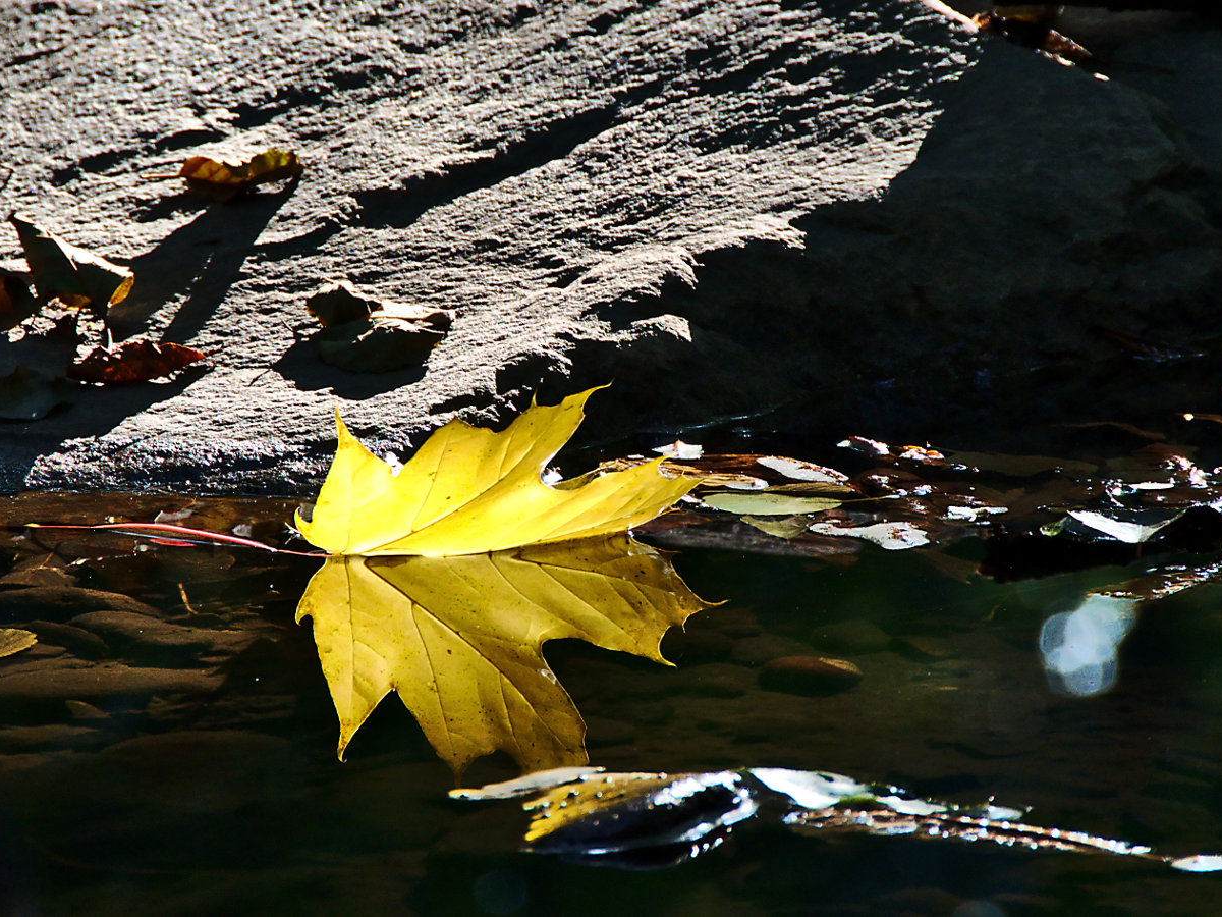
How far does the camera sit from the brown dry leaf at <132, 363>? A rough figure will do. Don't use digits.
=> Fifty-nine centimetres
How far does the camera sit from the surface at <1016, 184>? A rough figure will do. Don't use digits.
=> Sixty-seven centimetres
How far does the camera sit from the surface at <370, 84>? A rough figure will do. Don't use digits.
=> Eighty-five centimetres
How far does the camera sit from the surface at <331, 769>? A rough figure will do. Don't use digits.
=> Thirty-five centimetres
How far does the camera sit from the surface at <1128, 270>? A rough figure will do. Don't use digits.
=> Sixty-seven centimetres
